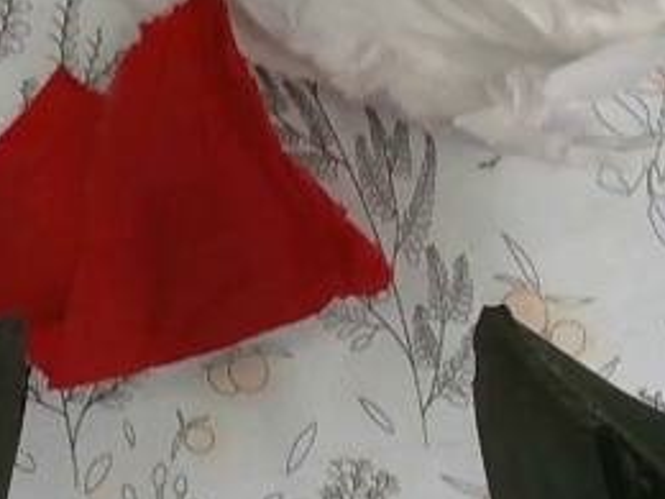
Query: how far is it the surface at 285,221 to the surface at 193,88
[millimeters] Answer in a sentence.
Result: The actual distance between the surface at 285,221 and the surface at 193,88 is close to 31mm.
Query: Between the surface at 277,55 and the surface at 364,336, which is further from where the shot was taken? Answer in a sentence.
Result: Comparing the surface at 277,55 and the surface at 364,336, the more distant object is the surface at 364,336.
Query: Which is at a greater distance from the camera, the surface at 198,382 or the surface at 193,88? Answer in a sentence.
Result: Of the surface at 198,382 and the surface at 193,88, the more distant from the viewpoint is the surface at 198,382.
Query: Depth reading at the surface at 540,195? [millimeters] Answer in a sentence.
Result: Relative to the camera, the surface at 540,195 sits at a depth of 209mm.
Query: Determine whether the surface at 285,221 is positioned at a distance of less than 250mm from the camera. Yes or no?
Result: yes
